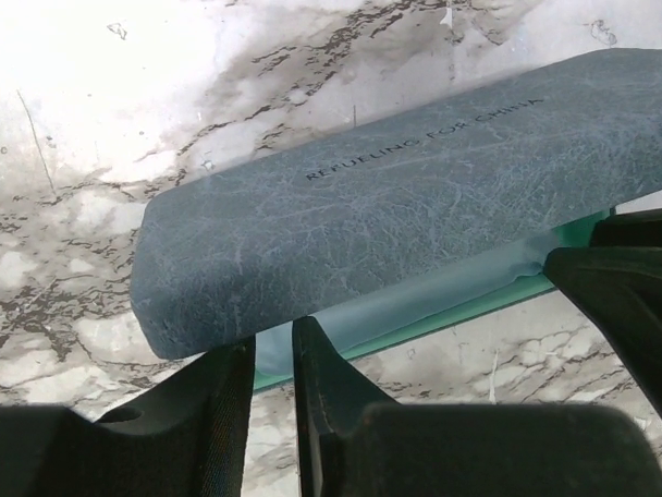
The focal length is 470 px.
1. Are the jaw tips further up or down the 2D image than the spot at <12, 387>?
The jaw tips are further up in the 2D image.
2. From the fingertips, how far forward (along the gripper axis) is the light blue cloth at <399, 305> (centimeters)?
Roughly 2.9cm ahead of the tips.
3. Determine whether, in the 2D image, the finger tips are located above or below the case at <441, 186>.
In the 2D image, the finger tips are below the case at <441, 186>.
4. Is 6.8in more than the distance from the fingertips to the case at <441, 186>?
yes
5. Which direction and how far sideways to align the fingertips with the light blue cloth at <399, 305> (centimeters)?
Roughly 4.9cm right for the light blue cloth at <399, 305>.
